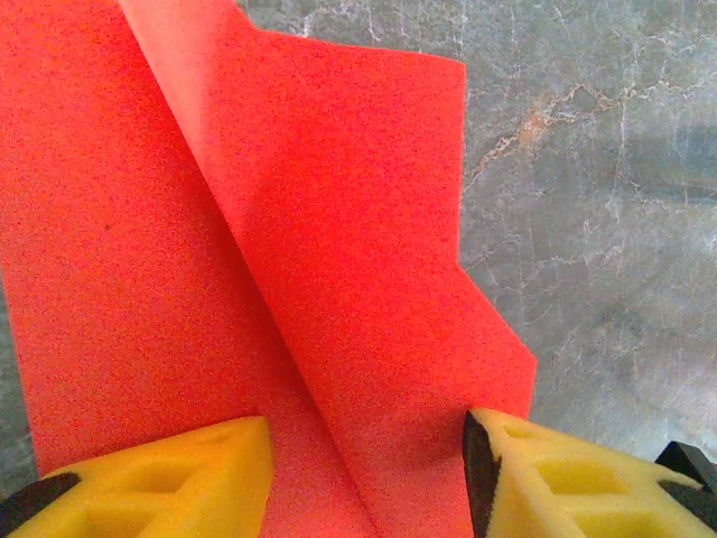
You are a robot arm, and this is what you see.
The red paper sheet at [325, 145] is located 59 millimetres from the end effector's fingertips.
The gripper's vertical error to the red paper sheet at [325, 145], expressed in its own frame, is 58 millimetres up.
